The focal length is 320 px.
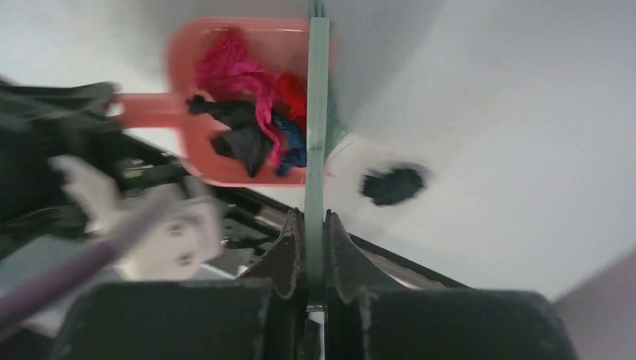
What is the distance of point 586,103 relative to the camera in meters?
0.234

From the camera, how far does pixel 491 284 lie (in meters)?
0.354

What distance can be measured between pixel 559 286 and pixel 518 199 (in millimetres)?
129

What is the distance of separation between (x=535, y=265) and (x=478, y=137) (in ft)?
0.538

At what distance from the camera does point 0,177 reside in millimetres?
143

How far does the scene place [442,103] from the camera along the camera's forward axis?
255 millimetres

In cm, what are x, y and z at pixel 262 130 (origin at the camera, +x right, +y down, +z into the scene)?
(-4.7, -4.0, 26.3)

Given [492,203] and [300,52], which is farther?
[492,203]

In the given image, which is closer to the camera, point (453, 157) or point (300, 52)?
point (300, 52)

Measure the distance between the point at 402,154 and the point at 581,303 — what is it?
0.266m

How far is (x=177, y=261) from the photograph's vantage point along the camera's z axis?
15.4 centimetres

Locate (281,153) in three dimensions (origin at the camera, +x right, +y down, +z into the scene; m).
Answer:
(-0.034, -0.023, 0.283)

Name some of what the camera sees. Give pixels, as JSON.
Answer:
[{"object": "green hand brush", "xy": [316, 112]}]

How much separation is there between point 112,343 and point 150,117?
0.834ft

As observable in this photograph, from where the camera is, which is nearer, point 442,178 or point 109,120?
point 109,120

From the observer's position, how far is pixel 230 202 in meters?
0.363

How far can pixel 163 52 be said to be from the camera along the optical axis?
0.913 feet

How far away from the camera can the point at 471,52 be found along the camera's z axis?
231mm
